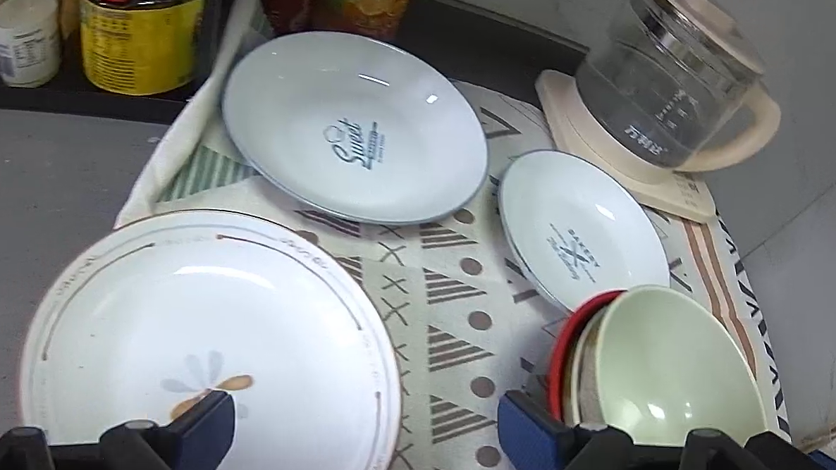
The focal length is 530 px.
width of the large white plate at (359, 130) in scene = 19.6 cm.
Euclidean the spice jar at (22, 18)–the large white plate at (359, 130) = 27.7 cm.
